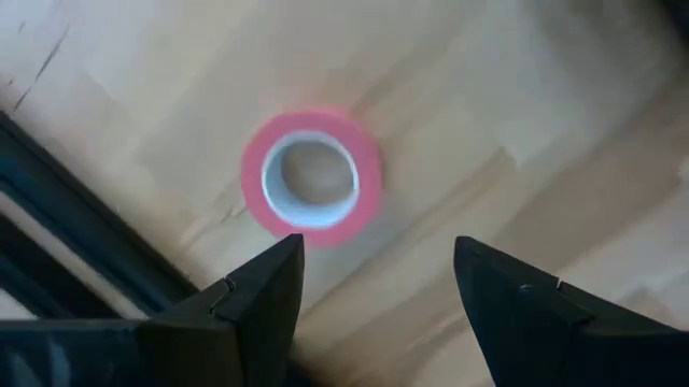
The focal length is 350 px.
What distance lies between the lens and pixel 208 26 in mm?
162

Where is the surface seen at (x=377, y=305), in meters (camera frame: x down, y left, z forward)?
(0.061, -0.017, 0.194)

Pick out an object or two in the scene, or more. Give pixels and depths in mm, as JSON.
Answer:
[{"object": "pink roll", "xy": [312, 175], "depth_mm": 176}]

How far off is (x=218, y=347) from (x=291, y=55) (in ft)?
0.459

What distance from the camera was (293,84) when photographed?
16.5 centimetres

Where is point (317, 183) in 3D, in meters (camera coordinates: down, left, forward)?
(-0.007, 0.015, 0.177)

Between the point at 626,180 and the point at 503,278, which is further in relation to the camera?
the point at 626,180

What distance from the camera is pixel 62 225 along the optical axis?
0.191 metres

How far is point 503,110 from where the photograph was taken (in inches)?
6.15

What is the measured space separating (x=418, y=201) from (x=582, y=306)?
0.369 ft

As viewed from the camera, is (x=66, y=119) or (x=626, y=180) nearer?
(x=626, y=180)

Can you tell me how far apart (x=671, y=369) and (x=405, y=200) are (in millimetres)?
134

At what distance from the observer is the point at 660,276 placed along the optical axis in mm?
168

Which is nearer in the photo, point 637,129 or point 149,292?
point 637,129

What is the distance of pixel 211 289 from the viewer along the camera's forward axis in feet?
0.233

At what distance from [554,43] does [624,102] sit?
40mm

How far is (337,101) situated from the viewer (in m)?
0.164

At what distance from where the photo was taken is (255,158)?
159 mm
